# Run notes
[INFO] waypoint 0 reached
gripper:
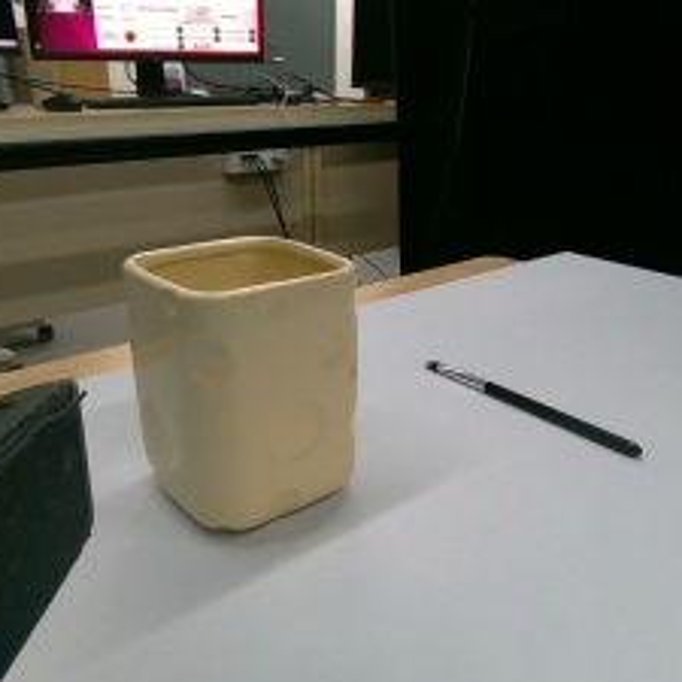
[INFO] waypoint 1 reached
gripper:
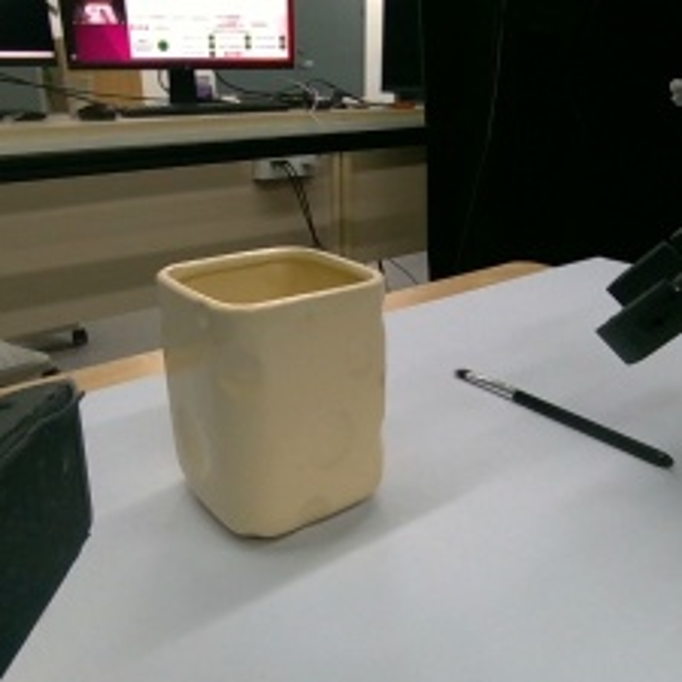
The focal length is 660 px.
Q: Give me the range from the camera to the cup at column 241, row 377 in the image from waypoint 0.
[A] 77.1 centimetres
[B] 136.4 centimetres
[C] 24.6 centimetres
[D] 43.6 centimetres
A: [C] 24.6 centimetres
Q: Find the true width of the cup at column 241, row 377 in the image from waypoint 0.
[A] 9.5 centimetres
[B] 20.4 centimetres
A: [A] 9.5 centimetres
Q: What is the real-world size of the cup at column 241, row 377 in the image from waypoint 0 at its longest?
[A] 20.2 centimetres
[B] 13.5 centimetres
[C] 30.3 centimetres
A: [B] 13.5 centimetres
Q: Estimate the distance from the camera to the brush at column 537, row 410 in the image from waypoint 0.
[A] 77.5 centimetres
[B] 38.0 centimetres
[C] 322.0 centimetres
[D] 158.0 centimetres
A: [B] 38.0 centimetres
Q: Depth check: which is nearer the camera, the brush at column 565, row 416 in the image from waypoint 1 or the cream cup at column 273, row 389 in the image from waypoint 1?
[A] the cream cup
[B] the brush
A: [A] the cream cup
